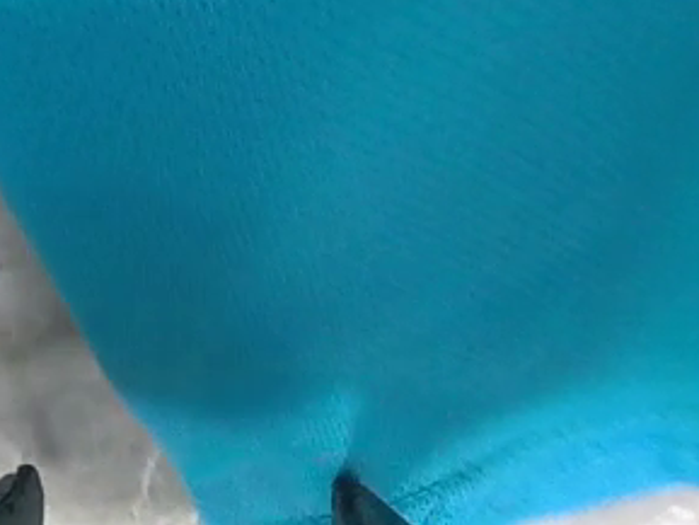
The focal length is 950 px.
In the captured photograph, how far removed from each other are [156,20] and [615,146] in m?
0.05

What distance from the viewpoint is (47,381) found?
13.2 centimetres

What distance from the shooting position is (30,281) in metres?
0.12

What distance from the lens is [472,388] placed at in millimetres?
138

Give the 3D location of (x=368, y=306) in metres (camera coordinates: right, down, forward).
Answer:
(0.002, 0.006, 0.123)

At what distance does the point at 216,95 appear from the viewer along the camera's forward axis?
0.320 ft

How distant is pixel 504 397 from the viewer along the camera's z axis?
14.0cm

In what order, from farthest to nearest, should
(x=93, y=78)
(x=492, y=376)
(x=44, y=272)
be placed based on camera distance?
(x=492, y=376) → (x=44, y=272) → (x=93, y=78)

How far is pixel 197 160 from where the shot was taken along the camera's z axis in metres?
0.10

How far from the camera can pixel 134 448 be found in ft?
0.49

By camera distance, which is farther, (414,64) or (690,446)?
(690,446)

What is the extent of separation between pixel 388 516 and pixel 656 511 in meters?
0.09

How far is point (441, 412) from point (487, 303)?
0.073 ft

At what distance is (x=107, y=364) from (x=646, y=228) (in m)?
0.07

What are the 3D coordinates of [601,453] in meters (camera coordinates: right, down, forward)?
(0.040, 0.031, 0.154)

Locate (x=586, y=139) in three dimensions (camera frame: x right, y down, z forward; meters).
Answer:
(0.025, -0.013, 0.110)

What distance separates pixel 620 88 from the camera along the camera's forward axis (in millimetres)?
106

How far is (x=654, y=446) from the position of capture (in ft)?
0.49

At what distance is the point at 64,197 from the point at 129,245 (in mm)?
10

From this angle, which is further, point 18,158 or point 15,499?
point 15,499

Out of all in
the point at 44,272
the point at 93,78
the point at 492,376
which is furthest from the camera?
the point at 492,376

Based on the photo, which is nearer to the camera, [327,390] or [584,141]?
[584,141]
